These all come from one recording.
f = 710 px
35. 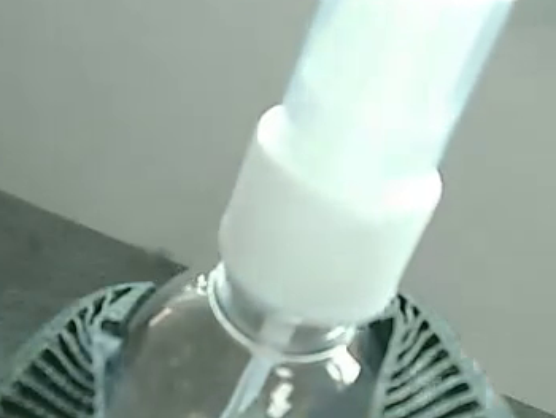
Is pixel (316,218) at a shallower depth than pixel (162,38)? yes
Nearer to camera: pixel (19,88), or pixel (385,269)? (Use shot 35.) pixel (385,269)
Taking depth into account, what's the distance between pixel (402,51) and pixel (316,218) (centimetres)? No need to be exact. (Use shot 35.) 2 centimetres
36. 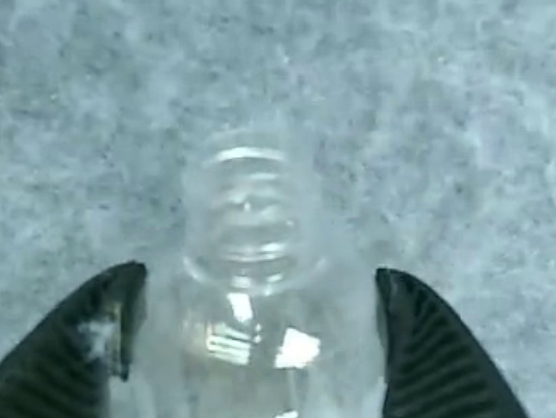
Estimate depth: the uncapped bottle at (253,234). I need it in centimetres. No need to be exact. 13 centimetres
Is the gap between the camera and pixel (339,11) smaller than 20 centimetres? yes
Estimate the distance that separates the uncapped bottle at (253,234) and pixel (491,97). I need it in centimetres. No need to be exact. 5 centimetres
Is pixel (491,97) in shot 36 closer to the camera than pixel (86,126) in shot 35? yes
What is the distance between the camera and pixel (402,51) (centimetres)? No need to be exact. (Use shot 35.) 7 centimetres
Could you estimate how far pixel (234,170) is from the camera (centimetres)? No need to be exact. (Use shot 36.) 13 centimetres
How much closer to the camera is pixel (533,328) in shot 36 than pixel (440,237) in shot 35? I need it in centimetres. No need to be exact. 24 centimetres
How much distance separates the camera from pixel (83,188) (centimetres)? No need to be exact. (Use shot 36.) 13 centimetres
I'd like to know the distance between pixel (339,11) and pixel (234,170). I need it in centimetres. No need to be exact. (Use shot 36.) 3 centimetres
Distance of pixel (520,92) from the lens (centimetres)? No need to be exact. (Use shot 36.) 12 centimetres
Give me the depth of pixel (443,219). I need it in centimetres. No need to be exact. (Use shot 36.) 13 centimetres
